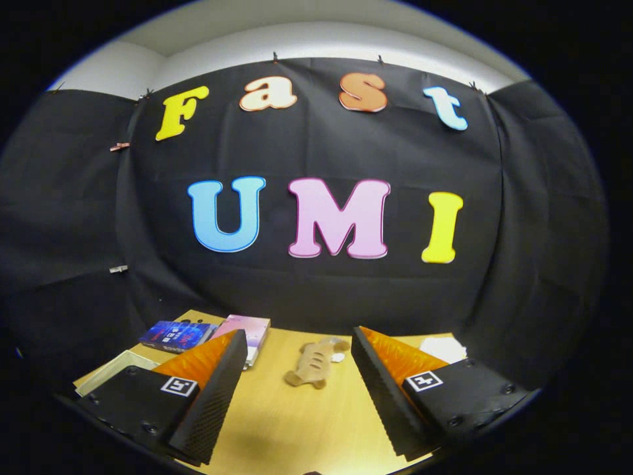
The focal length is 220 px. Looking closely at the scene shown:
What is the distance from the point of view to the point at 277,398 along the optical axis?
1.324ft

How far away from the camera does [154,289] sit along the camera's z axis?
0.898 m

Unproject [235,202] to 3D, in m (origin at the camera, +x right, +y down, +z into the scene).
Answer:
(-0.310, -0.158, 0.781)

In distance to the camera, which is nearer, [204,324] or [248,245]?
[204,324]

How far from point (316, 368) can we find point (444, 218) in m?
0.722

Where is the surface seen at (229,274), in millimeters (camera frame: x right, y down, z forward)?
(-357, 172, 831)

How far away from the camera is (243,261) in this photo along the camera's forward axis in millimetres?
813

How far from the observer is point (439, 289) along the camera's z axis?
0.749m

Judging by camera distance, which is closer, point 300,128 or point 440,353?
point 440,353

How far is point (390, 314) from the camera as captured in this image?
78.2 centimetres

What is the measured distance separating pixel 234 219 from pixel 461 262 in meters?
0.926

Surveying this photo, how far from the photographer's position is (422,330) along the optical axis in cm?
78.5

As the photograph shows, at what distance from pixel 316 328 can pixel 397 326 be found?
339 millimetres

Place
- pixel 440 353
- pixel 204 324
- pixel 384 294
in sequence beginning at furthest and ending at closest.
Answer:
pixel 384 294
pixel 204 324
pixel 440 353

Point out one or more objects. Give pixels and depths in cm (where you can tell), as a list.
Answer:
- dark blue box [177, 335]: 56.0 cm
- wooden table [294, 422]
- small tan plush toy [315, 363]: 50.6 cm

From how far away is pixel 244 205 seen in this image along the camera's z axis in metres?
0.772

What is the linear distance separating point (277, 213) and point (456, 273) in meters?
0.757

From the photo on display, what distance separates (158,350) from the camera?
496 millimetres
